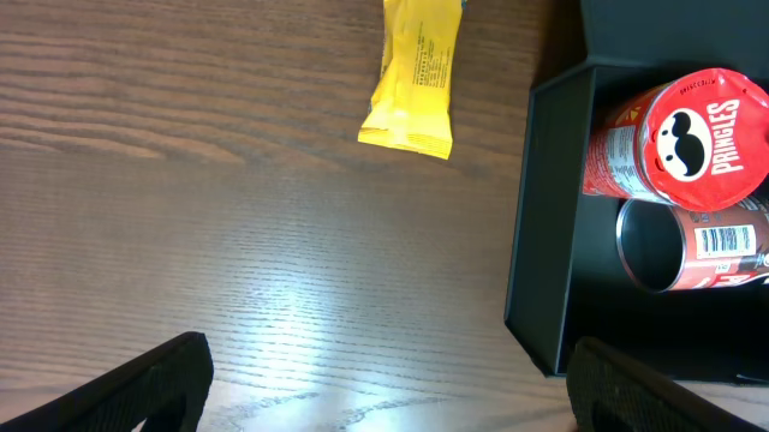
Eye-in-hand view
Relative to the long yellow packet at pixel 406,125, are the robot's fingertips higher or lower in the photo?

In the photo, the robot's fingertips appear lower than the long yellow packet at pixel 406,125.

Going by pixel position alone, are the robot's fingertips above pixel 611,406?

Yes.

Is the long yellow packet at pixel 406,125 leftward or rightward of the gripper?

For the long yellow packet at pixel 406,125, it's right.

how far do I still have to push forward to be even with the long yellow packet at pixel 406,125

8 inches forward.

